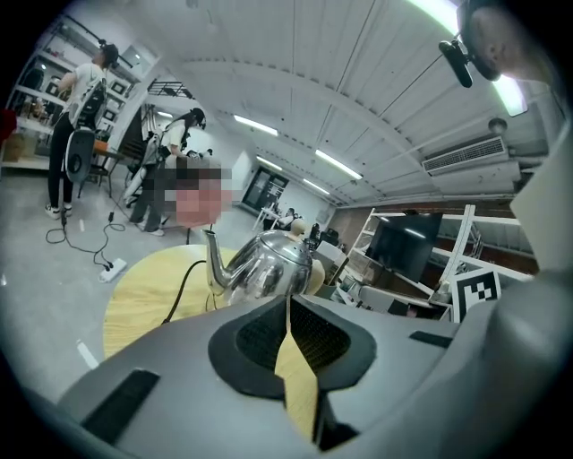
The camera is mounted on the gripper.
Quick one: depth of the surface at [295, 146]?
Somewhere near 11.7 feet.
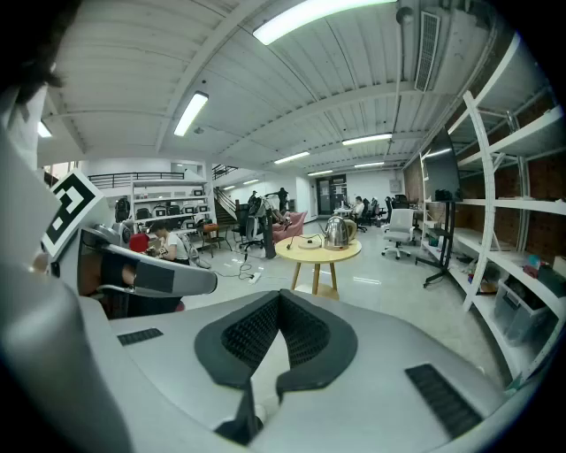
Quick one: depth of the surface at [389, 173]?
Somewhere near 15.5 feet.
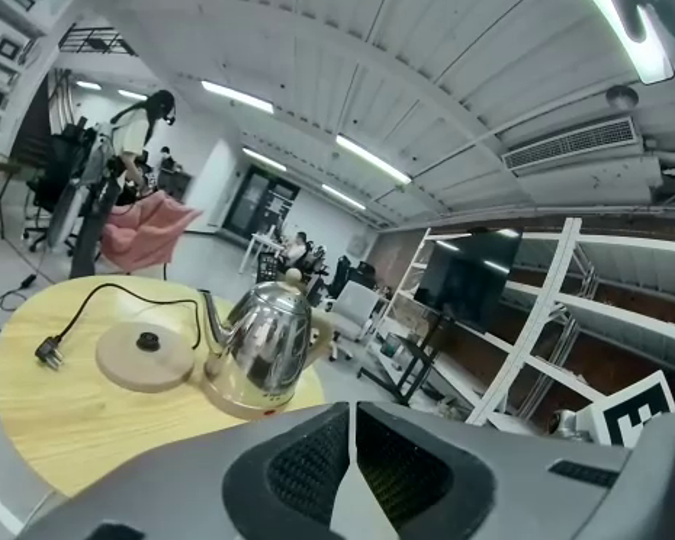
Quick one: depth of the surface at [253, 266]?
Somewhere near 15.0 feet.
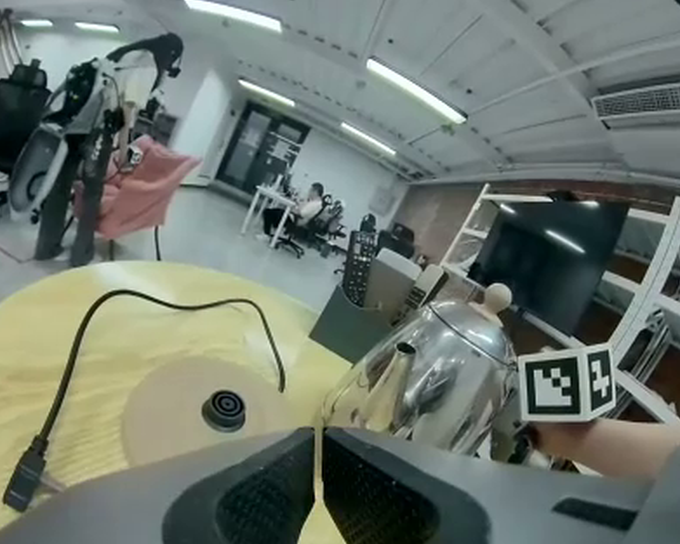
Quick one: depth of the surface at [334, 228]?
Somewhere near 18.0 feet.
